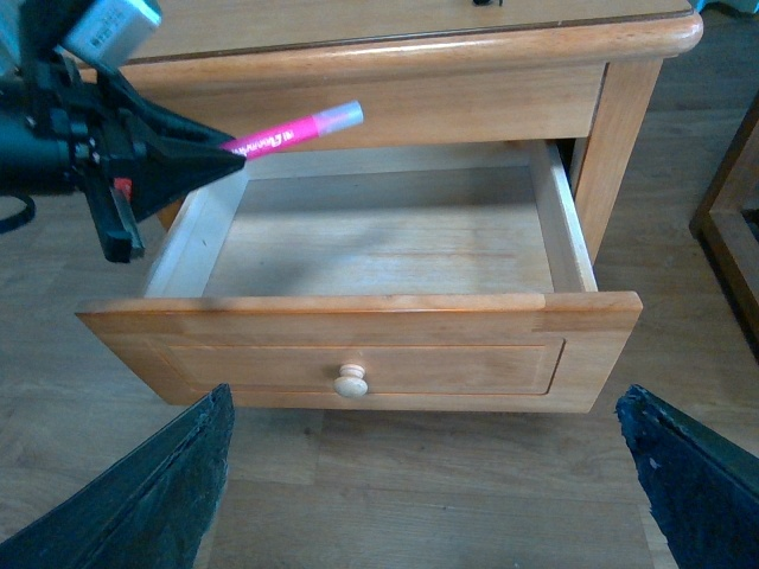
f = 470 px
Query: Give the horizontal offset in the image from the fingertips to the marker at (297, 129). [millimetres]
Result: It comes to 60 millimetres left.
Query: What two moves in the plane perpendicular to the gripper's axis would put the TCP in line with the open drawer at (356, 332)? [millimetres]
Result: Shift 25 millimetres left and 112 millimetres down.
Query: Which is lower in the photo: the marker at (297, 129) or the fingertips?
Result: In the photo, the fingertips appear lower than the marker at (297, 129).
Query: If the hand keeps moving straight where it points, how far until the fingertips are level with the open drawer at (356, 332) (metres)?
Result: 0.183 metres in the pointing direction.
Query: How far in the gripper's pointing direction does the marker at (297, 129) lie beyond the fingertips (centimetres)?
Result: Estimated 22.4 centimetres.
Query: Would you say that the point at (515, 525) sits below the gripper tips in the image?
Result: Yes.
